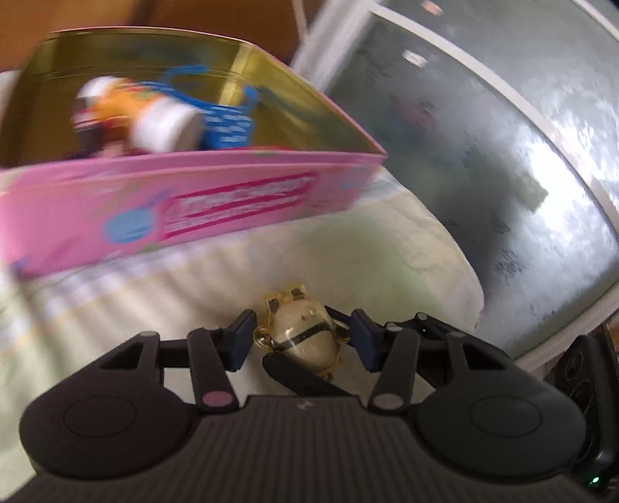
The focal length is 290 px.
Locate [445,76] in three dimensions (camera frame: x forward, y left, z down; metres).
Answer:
(0.393, -0.250, -0.305)

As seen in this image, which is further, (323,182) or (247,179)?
(323,182)

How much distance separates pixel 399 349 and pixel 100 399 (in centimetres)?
8.9

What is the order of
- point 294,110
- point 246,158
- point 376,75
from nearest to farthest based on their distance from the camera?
1. point 246,158
2. point 294,110
3. point 376,75

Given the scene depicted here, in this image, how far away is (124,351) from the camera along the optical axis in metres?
0.077

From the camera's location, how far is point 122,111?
0.165 metres

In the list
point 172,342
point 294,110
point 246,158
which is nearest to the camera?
point 172,342

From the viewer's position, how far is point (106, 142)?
143 mm

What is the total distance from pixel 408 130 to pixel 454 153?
0.096 m

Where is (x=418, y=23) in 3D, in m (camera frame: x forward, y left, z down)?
(0.379, -0.213, -0.422)

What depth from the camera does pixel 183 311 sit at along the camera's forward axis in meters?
0.137

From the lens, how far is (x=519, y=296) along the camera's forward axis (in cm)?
42.2

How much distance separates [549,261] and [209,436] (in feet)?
1.817

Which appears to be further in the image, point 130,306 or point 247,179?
point 247,179

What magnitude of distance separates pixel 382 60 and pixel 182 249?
52.1 centimetres

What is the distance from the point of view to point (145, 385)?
59 millimetres

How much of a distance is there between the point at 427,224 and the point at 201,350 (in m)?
0.328

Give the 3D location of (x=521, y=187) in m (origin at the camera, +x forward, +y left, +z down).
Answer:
(0.373, -0.364, -0.107)

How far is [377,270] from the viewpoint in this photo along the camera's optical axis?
238mm

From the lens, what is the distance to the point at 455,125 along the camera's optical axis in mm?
417

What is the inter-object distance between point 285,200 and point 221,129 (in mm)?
110

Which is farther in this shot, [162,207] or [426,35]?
[426,35]

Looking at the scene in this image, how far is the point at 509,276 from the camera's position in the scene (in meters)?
0.427
